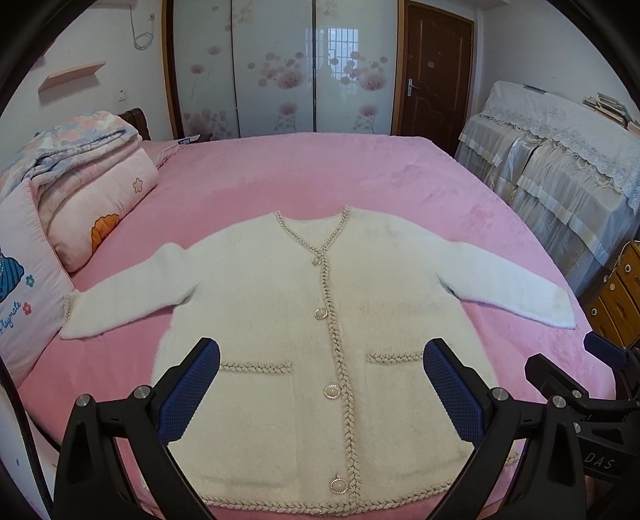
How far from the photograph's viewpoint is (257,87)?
162.2 centimetres

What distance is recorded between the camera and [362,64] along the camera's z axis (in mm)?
1473

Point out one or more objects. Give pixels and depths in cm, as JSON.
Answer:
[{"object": "bed", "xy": [320, 168], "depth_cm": 90.0}]

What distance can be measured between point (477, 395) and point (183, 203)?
0.898 metres

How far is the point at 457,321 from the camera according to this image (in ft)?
1.255

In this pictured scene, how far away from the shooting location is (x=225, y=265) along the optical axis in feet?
1.595

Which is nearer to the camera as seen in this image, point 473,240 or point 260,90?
point 473,240

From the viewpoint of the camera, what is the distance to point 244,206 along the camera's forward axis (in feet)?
2.264

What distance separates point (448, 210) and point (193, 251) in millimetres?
720

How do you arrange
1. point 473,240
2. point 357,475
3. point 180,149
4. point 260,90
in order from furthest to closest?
point 260,90
point 180,149
point 473,240
point 357,475

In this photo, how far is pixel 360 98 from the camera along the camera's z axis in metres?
1.703

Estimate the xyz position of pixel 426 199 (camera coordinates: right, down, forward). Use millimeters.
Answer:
(346, -237, 716)

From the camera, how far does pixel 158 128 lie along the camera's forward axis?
1539 mm

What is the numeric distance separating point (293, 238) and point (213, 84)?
2067 millimetres

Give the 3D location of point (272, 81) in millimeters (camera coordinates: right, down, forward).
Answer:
(-392, -1610, 1590)

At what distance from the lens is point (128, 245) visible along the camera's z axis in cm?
57.3

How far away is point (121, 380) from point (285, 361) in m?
0.302

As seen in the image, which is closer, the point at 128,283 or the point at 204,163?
the point at 128,283
